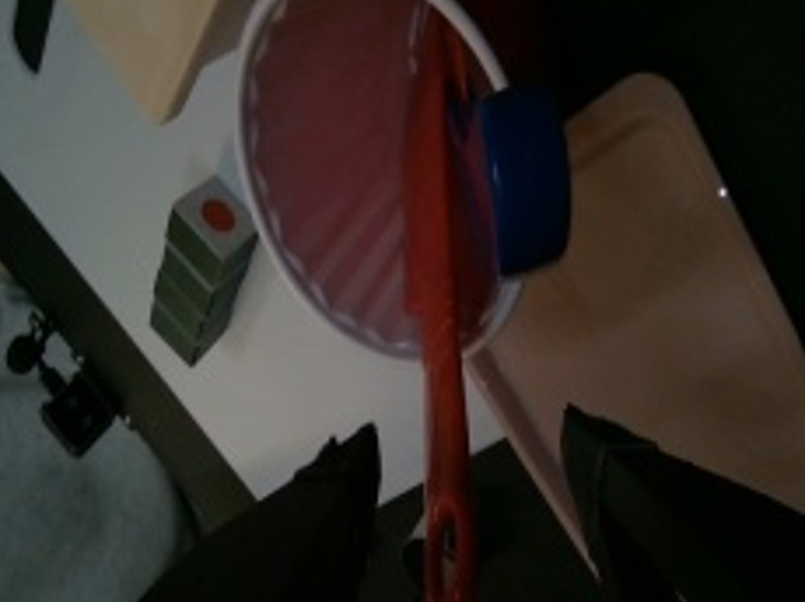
<question>What's the blue knife seen at (x=523, y=166)'s width?</question>
<answer>0.6 inches.</answer>
<question>Which sits further from the lens, the red knife seen at (x=449, y=341) or the pink plate?</question>
<answer>The pink plate.</answer>
<question>depth from camera for the blue knife seen at (x=523, y=166)</question>
<answer>3.7 inches.</answer>
<question>Give the depth of the red cup relative to the camera.</question>
<answer>8.6 inches.</answer>
